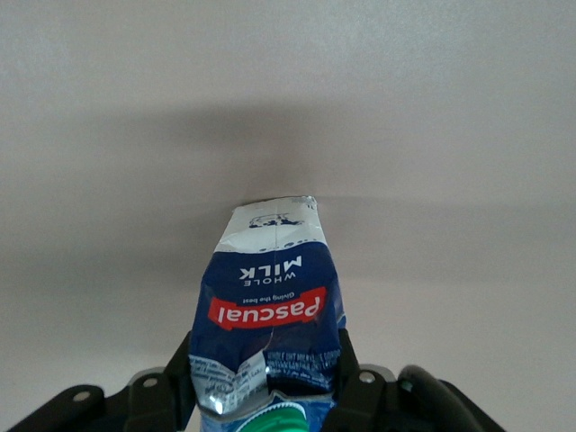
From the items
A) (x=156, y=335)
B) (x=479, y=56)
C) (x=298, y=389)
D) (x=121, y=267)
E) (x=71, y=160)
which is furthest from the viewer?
(x=156, y=335)

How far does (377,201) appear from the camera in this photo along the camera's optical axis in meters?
0.308

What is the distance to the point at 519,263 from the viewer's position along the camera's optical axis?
326mm

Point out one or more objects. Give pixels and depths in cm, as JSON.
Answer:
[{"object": "carton", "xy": [270, 307], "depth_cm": 16.1}]

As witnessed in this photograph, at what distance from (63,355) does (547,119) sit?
21.04 inches

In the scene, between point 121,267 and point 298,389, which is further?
point 121,267

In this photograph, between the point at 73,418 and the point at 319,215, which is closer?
the point at 73,418

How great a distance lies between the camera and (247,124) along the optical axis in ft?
0.944

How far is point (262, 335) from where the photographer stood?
14.4 cm

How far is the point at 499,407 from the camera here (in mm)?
398

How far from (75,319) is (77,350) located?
45 mm

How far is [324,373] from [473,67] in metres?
0.254

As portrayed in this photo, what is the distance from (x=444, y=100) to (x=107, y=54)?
0.268 meters

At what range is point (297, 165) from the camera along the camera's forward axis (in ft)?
0.981

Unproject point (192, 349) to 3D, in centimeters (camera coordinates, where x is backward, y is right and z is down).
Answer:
(-13.5, -3.8, 5.2)

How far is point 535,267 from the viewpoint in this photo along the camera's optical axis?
1.074 ft

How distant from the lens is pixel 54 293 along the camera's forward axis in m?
0.361

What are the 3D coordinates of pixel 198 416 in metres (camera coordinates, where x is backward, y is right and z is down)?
(-0.182, -0.048, 0.105)
